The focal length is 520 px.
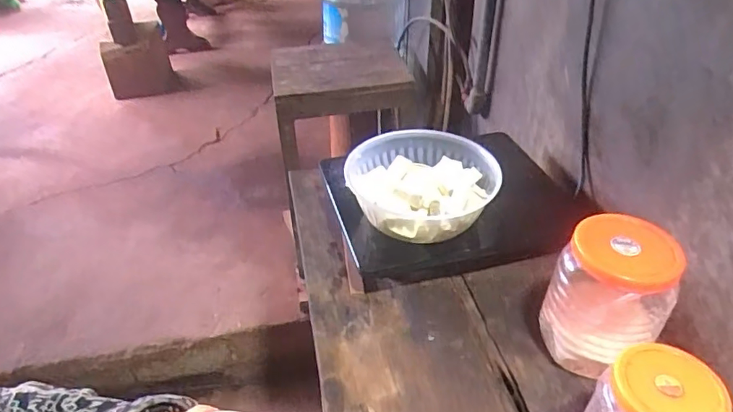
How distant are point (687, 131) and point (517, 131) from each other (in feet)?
1.33

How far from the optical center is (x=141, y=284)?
168.7cm

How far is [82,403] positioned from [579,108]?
2.417 feet

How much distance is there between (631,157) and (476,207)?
24.5 centimetres

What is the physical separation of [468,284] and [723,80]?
1.274ft

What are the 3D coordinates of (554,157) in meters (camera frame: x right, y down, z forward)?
(0.324, -0.083, 0.887)

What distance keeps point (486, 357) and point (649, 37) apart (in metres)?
0.44

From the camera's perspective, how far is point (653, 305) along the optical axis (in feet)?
1.73

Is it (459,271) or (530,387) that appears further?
(459,271)

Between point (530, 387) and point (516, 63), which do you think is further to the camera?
point (516, 63)

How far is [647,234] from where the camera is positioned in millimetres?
548

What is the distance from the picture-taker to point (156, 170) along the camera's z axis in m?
2.36

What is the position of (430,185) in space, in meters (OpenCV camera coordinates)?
(0.088, -0.028, 0.710)

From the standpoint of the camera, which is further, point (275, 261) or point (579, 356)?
point (275, 261)

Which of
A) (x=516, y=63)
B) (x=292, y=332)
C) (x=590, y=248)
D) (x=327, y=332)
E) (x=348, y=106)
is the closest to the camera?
(x=590, y=248)

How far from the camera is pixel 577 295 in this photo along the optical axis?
579mm

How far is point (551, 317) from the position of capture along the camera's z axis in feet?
2.00

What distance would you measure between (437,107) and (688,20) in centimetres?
69.6

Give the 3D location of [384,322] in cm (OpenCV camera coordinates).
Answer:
(2.4, 15.3, 67.6)

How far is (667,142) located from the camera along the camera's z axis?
0.64m

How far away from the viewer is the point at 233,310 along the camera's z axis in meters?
1.61

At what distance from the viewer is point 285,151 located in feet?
4.28

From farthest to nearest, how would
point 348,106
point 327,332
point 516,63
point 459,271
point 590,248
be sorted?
point 348,106 > point 516,63 > point 459,271 > point 327,332 > point 590,248
